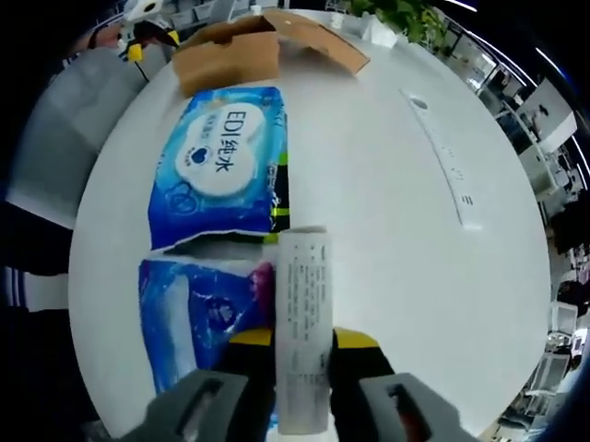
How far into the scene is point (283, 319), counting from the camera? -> 8.6 cm
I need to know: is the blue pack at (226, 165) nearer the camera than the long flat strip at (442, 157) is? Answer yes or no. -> yes
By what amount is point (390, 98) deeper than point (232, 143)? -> 10.6 cm
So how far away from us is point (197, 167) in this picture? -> 13.1 cm
